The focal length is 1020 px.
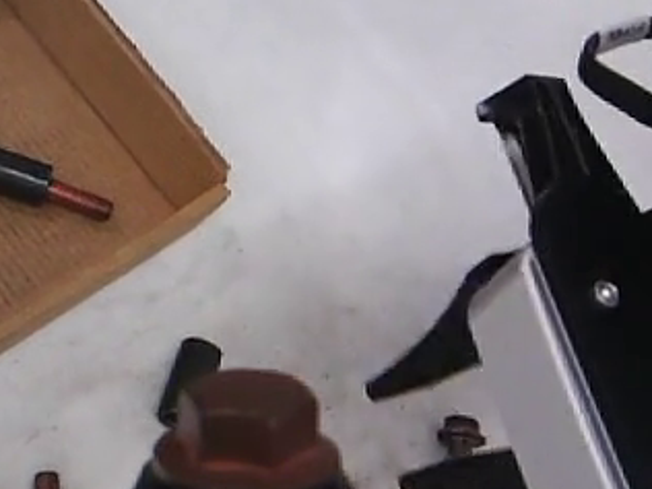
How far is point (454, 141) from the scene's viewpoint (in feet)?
1.742

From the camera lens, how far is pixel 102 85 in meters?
0.434

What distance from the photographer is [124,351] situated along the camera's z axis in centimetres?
39.9

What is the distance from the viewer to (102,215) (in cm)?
41.3

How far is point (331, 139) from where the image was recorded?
496 millimetres

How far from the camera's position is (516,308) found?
0.621 feet

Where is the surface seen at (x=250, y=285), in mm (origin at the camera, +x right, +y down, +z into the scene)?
(-33, 18, 439)

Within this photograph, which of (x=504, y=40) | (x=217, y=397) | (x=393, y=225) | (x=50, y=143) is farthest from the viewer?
(x=504, y=40)

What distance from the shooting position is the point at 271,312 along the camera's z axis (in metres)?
0.437

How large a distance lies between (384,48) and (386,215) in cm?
10.2

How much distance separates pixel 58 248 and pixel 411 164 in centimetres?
18.9

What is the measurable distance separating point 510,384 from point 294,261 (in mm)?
264

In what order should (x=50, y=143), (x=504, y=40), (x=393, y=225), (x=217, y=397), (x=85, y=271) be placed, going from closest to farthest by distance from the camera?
(x=217, y=397), (x=85, y=271), (x=50, y=143), (x=393, y=225), (x=504, y=40)

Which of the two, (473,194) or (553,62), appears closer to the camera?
(473,194)

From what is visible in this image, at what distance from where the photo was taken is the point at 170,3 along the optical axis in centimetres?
49.0

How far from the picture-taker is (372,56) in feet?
1.749

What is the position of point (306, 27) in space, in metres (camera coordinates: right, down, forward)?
(-0.010, -0.111, 0.522)

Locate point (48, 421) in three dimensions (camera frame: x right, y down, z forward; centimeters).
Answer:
(-10.4, 6.6, 37.3)

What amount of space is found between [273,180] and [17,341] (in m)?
0.148

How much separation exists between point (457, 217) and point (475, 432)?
0.379 ft

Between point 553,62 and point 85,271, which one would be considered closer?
point 85,271

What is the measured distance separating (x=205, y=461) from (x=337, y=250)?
367 mm

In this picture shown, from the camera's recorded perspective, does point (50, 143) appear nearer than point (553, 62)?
Yes
